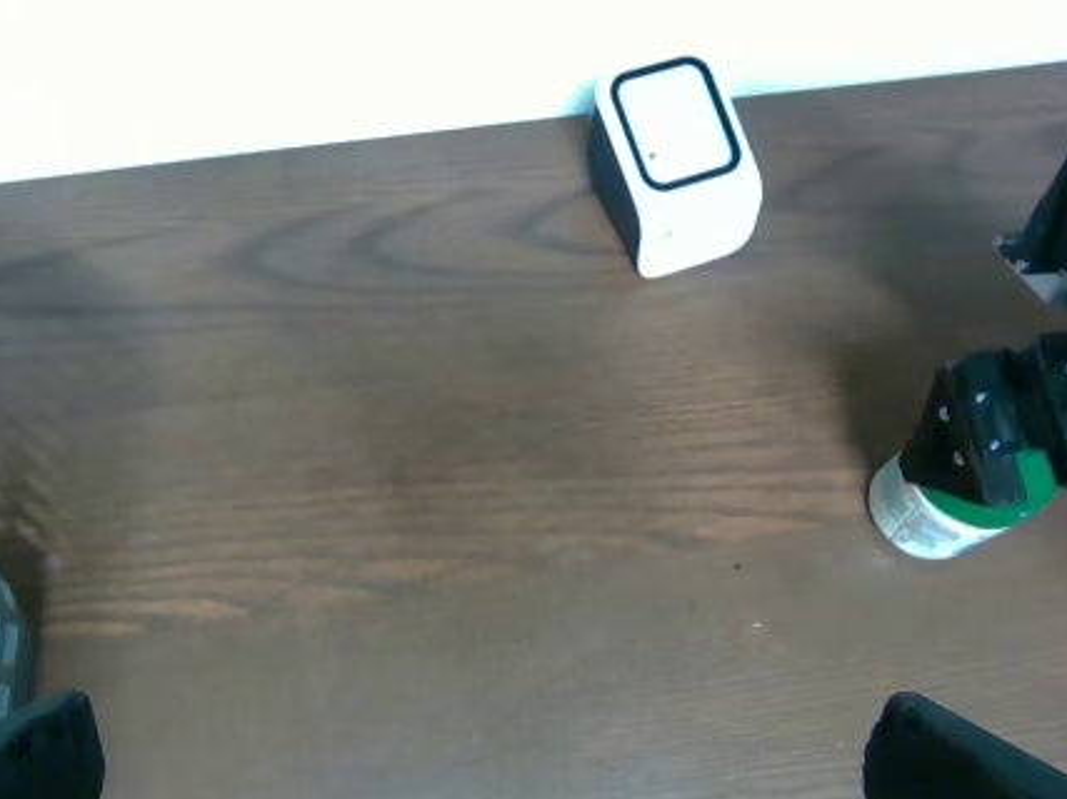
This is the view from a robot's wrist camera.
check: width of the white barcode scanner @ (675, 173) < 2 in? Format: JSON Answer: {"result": false}
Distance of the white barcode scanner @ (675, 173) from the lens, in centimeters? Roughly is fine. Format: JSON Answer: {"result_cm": 52}
